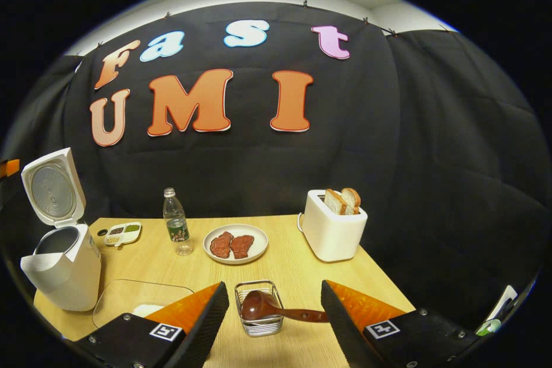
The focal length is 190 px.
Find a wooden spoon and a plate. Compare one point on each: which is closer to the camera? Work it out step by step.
Wooden spoon: at (259, 305), depth ≈ 24.9 cm
Plate: at (237, 230), depth ≈ 63.4 cm
Depths: 24.9 < 63.4
Closer: wooden spoon
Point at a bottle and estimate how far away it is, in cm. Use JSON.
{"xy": [174, 218], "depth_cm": 45.6}
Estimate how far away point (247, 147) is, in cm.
71.5
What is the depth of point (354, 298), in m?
0.102
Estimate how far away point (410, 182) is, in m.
0.721
